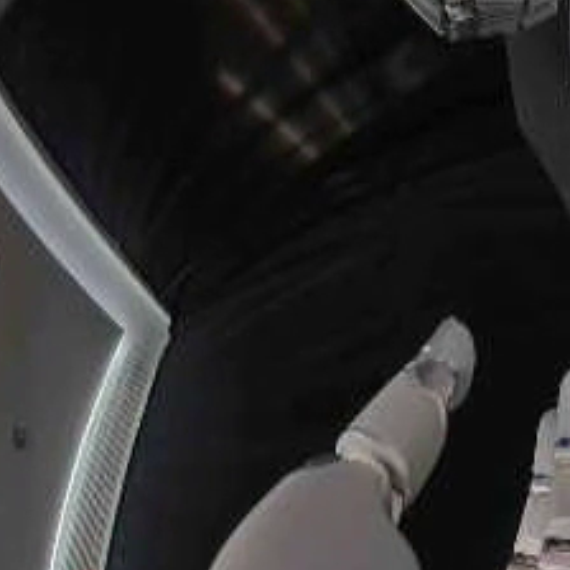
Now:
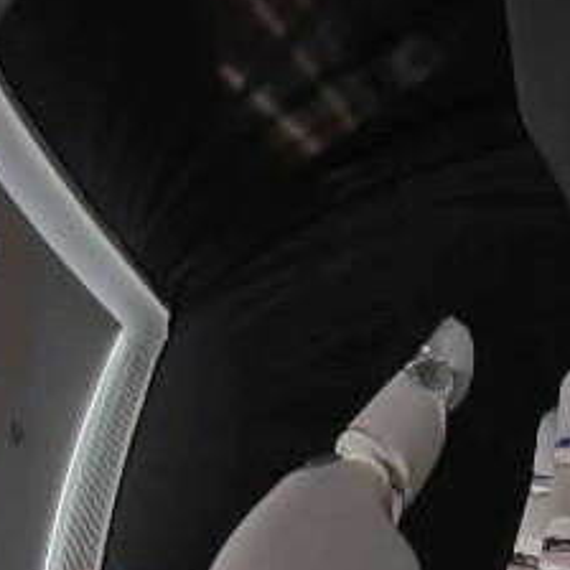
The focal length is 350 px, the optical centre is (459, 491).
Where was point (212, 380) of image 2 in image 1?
[213, 383]
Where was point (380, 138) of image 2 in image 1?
[378, 142]
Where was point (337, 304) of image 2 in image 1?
[336, 306]
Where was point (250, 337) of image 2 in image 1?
[251, 340]
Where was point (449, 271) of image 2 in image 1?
[447, 272]
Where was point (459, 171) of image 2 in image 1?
[456, 174]
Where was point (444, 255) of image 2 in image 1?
[442, 257]
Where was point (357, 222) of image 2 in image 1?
[356, 225]
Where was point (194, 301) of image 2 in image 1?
[195, 305]
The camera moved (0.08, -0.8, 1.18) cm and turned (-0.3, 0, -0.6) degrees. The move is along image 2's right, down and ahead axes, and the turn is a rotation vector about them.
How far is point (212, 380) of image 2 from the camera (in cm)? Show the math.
In image 1: (213, 383)
Lens distortion: too large to triangulate
Estimated depth ≈ 121.6 cm
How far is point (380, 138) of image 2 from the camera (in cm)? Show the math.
In image 1: (378, 142)
Lens distortion: too large to triangulate
Estimated depth ≈ 117.4 cm
